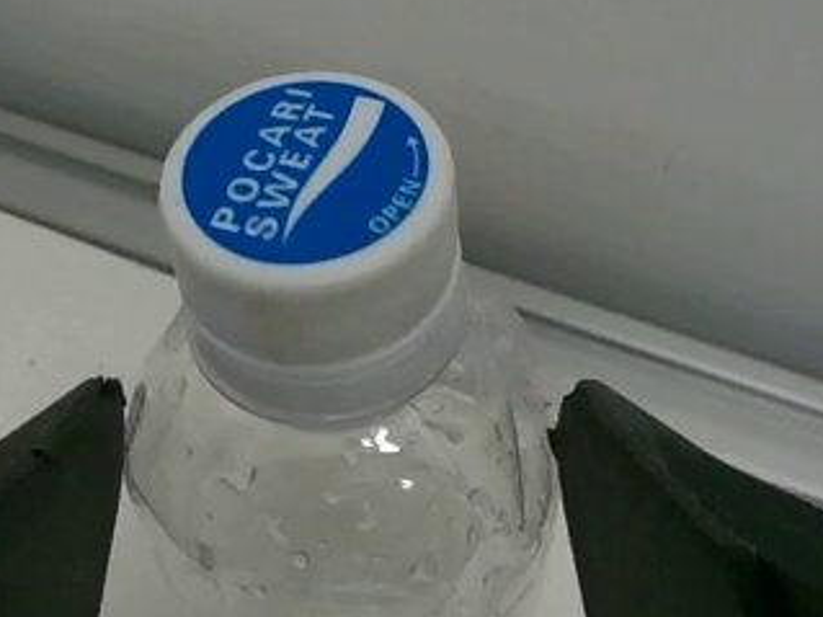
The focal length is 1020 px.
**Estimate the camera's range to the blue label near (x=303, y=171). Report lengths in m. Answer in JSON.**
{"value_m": 0.114}

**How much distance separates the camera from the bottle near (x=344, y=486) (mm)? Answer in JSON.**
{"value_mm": 133}

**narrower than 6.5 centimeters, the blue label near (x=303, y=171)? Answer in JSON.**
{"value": true}

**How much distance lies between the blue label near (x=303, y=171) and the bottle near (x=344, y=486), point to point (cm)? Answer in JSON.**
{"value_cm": 4.4}

